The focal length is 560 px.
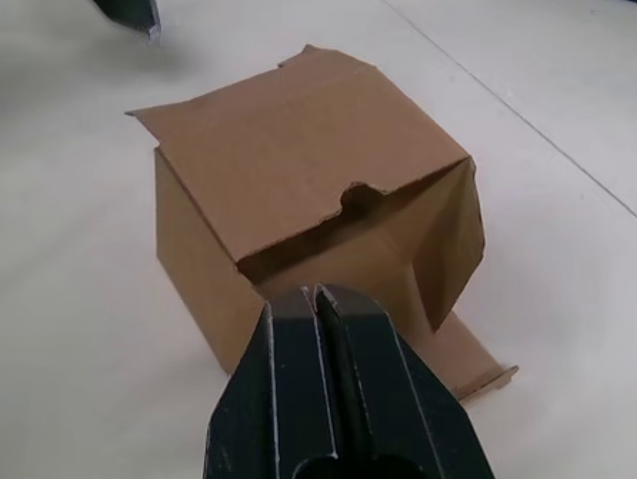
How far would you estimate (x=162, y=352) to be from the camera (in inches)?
8.74

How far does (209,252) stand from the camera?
19.4cm

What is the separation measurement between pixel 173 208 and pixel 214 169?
0.024 meters

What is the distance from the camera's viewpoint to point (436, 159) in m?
0.214

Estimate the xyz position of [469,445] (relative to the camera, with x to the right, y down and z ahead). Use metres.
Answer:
(0.017, 0.023, 0.062)

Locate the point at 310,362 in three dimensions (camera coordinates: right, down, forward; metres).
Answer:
(-0.001, 0.015, 0.070)

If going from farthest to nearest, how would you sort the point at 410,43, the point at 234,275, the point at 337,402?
the point at 410,43, the point at 234,275, the point at 337,402

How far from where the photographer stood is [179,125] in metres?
0.213

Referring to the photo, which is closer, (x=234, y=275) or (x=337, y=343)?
(x=337, y=343)

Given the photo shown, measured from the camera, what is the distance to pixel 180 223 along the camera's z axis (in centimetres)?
20.9

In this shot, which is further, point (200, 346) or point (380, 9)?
point (380, 9)

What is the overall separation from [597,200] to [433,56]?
0.444 ft

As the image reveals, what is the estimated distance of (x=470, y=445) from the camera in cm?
6.2

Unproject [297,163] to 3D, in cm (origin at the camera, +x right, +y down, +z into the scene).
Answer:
(-0.8, -2.7, 20.7)

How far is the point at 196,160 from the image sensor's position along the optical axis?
201mm

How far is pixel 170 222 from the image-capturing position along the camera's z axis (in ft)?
0.713

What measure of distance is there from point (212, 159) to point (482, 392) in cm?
13.8

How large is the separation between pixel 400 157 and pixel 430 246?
3.6 centimetres

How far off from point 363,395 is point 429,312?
0.173 meters

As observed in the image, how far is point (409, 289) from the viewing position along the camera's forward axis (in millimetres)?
226

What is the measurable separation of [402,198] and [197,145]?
0.256 ft

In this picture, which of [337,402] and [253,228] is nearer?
[337,402]

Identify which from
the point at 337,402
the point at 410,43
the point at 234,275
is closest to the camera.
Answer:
the point at 337,402
